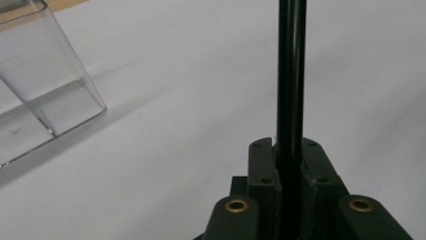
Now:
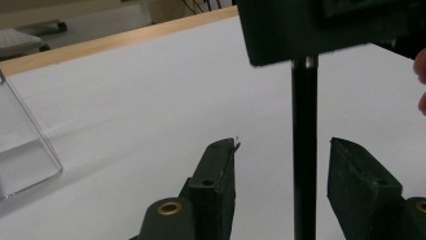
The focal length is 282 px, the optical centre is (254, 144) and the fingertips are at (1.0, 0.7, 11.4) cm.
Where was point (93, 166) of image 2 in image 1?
[137, 103]
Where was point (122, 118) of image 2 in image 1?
[154, 55]
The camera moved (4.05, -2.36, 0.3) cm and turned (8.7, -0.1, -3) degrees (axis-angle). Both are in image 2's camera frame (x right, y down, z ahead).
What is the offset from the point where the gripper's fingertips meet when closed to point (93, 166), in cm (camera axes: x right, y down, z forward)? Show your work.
In image 1: (137, 103)
Lens distortion: small
With the camera's turn undone = (137, 103) rotated by (-8.7, 0.1, 3) degrees = (140, 140)
Disparity in x = 140 − 93 = 47 px
Pixels from centre = 140 − 254 = -114 px
Depth = (focal length × move right − pixels from centre × move ahead) / disparity = (282 × 4.05 − (-114) × 0.3) / 47 = (1142.1 − (-34.2)) / 47 = 1176.3 / 47 = 25.0 cm
Right of the camera = (x − centre x) × depth / focal length = (93 − 254) × 25.0 / 282 = -14.3 cm
Down from the camera = (y − centre y) × depth / focal length = (166 − 144) × 25.0 / 282 = 2.0 cm
From the fingertips = (right, down, depth) − fingertips = (-14.3, 2.0, 25.0) − (1.0, 0.7, 11.4) = (-15.3, 1.3, 13.6) cm
Is that point where the fingertips would close? no
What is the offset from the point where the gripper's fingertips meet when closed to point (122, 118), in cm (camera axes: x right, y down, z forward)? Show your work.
In image 1: (154, 55)
Lens distortion: small
With the camera's turn undone = (154, 55) rotated by (-8.7, 0.1, 3) degrees = (162, 95)
Disparity in x = 162 − 122 = 40 px
Pixels from centre = 162 − 254 = -92 px
Depth = (focal length × move right − pixels from centre × move ahead) / disparity = (282 × 4.05 − (-92) × 0.3) / 40 = (1142.1 − (-27.6)) / 40 = 1169.7 / 40 = 29.2 cm
Right of the camera = (x − centre x) × depth / focal length = (122 − 254) × 29.2 / 282 = -13.7 cm
Down from the camera = (y − centre y) × depth / focal length = (118 − 144) × 29.2 / 282 = -2.7 cm
From the fingertips = (right, down, depth) − fingertips = (-13.7, -2.7, 29.2) − (1.0, 0.7, 11.4) = (-14.7, -3.4, 17.8) cm
Is that point where the fingertips would close? no
